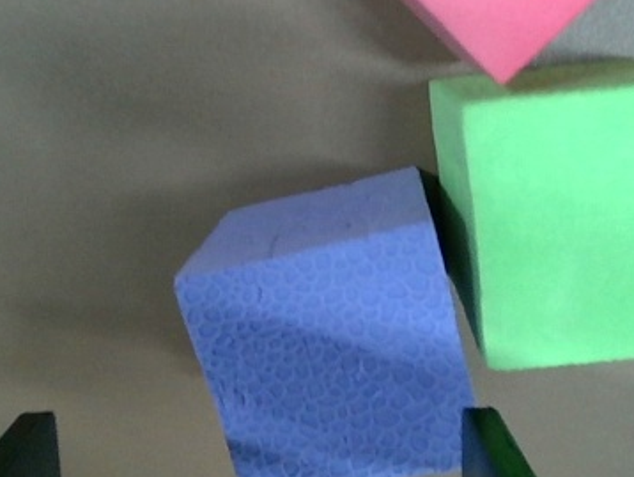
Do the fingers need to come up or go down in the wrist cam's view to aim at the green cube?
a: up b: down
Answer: a
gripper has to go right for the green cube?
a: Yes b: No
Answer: a
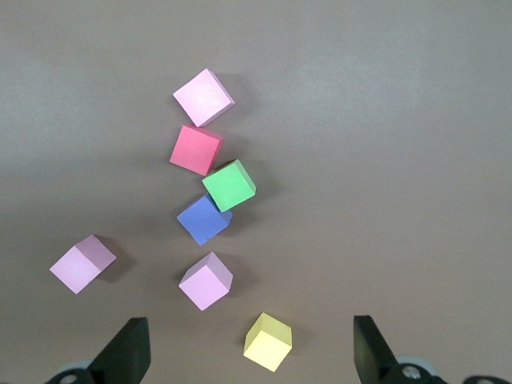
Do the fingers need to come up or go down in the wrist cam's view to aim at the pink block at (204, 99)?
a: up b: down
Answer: a
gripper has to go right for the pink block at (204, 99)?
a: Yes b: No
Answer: b
